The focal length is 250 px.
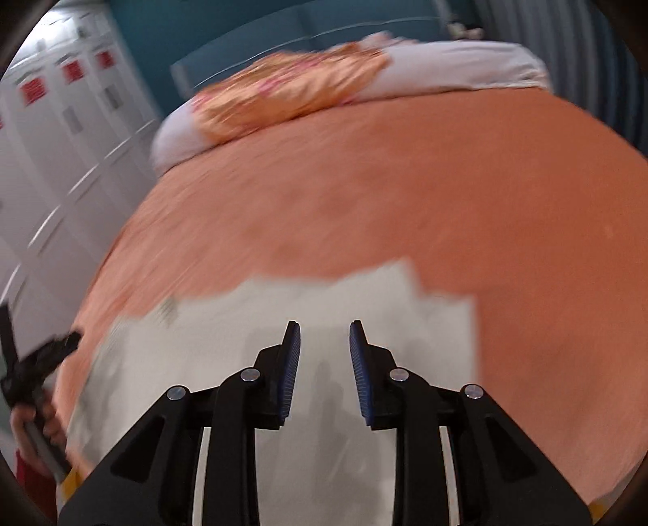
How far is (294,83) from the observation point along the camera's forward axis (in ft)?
2.129

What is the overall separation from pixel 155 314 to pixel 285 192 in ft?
0.948

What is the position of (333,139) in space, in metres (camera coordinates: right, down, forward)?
(0.021, -0.273, 0.503)

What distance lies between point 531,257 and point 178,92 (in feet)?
7.323

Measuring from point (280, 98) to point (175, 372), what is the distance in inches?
32.04

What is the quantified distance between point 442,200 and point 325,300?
0.193m

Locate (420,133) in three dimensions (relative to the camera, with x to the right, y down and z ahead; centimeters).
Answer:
(19.0, -25.6, 41.8)

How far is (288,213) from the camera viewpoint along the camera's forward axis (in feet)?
1.195

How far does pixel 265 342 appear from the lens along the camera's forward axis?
0.718 feet

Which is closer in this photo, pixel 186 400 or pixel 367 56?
pixel 186 400

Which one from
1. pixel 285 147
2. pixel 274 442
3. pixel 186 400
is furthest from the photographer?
pixel 285 147

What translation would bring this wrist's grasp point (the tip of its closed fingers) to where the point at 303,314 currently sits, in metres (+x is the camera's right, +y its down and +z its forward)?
(-0.020, 0.011, 0.098)

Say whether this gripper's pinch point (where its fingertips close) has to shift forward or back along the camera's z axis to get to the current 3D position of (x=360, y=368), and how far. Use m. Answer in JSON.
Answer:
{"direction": "back", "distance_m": 0.039}

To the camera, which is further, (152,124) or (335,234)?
(152,124)

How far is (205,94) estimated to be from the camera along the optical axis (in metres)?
0.731

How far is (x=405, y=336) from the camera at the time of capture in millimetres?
182

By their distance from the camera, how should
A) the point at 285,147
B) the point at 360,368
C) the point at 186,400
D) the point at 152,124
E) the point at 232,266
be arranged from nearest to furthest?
the point at 186,400 → the point at 360,368 → the point at 232,266 → the point at 285,147 → the point at 152,124

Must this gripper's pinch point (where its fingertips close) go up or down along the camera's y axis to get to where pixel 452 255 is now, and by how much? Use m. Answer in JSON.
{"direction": "up", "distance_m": 0.044}

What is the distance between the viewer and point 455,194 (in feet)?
0.921

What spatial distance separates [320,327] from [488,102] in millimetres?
740

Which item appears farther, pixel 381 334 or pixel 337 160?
pixel 337 160

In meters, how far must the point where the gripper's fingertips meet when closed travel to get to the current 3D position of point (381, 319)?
0.084

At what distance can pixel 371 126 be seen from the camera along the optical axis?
19.60 inches

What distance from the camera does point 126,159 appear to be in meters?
1.216

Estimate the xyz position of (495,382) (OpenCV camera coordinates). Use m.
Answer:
(0.129, 0.090, 0.139)

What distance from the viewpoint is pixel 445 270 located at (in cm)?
22.0

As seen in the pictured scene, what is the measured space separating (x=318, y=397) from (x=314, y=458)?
0.164 ft
